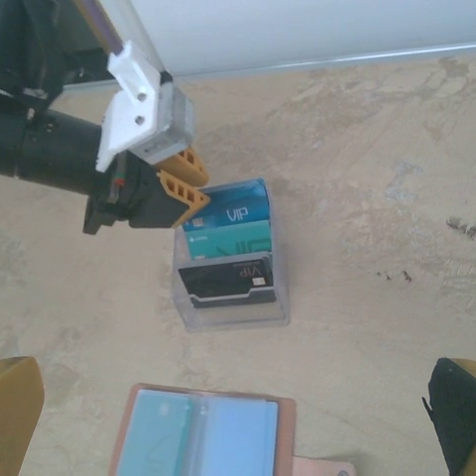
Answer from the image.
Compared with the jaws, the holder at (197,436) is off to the left.
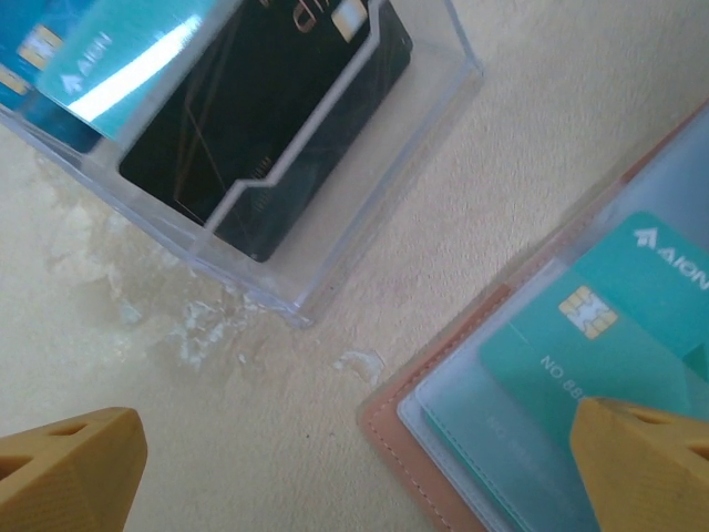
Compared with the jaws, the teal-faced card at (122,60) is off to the left.
